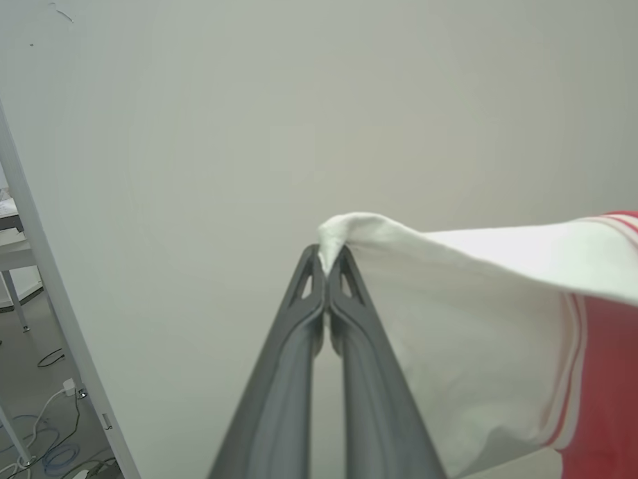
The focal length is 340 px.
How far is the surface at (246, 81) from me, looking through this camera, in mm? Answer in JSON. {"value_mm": 459}
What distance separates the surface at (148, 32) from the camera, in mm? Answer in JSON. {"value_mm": 424}
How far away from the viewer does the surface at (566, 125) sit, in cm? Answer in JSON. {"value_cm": 54.5}
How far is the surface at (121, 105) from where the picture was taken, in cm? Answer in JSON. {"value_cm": 44.3}
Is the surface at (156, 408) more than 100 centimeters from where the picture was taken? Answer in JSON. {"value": false}
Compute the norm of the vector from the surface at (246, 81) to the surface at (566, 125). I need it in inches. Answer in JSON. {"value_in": 20.2}
